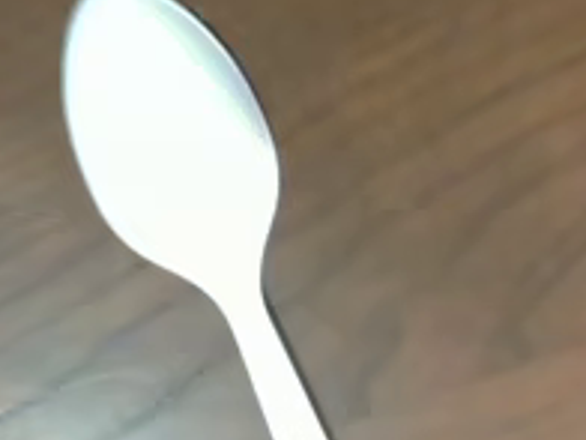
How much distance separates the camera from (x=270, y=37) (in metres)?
0.20

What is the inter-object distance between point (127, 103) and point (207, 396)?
0.214 ft

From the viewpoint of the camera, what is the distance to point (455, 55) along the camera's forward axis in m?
0.20

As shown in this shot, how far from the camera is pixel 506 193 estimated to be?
21.4 centimetres

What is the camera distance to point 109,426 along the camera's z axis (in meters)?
0.21

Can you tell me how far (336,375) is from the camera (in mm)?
216

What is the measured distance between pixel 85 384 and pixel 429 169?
8.4 cm

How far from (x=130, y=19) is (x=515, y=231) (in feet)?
0.30

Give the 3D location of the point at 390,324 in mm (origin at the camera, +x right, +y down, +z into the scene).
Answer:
(19, 22, 216)

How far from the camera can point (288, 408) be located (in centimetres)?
21.5

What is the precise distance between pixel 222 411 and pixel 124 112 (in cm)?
6.8

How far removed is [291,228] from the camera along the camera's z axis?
0.20m

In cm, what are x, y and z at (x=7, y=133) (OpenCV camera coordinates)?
(-5.6, -1.7, 18.7)

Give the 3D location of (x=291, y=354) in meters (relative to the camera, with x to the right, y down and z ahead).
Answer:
(-0.001, 0.028, 0.212)

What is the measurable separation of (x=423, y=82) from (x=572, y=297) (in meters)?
0.06

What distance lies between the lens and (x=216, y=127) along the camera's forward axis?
196 millimetres

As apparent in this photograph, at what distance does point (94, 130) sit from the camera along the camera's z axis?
0.19 m

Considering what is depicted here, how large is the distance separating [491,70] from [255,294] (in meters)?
0.07
